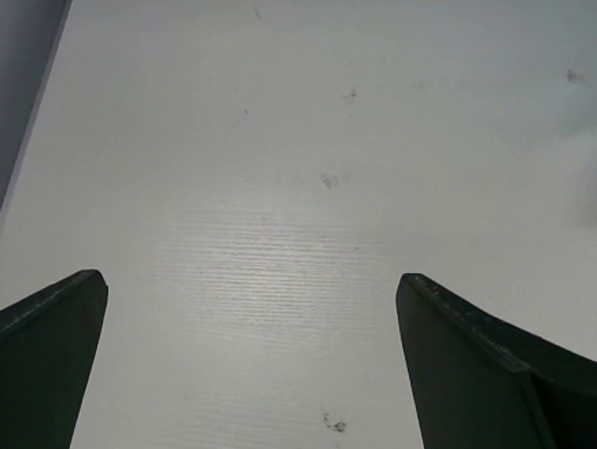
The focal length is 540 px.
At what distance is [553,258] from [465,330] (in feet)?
1.139

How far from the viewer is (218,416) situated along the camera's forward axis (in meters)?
0.372

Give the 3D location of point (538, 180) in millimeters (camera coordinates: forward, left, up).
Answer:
(436, -191, 35)

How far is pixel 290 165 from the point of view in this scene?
44.9 cm

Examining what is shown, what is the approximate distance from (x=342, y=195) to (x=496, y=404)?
35.4cm

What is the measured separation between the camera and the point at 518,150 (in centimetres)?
44.8

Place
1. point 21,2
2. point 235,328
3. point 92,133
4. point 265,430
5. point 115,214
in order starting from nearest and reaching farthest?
1. point 265,430
2. point 235,328
3. point 115,214
4. point 92,133
5. point 21,2

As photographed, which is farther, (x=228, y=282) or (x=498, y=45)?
(x=498, y=45)

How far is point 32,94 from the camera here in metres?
0.503

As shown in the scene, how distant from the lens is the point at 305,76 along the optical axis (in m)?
0.485

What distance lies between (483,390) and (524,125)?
41.2 cm

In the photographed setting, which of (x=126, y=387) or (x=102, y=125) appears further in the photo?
(x=102, y=125)

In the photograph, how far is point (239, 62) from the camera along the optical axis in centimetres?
49.4

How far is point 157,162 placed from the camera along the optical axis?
45.5 cm

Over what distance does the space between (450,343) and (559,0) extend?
1.678ft

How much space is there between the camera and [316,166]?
0.447m

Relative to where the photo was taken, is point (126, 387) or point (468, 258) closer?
point (126, 387)

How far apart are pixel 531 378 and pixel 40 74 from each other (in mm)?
549

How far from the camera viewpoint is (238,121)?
469mm

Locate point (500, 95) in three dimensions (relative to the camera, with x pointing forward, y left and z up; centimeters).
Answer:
(47.0, -17.3, 11.1)

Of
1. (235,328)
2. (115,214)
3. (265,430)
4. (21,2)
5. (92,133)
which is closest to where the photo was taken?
(265,430)

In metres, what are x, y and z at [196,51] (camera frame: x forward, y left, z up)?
(0.501, 0.096, 0.164)

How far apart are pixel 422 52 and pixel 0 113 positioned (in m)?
0.389
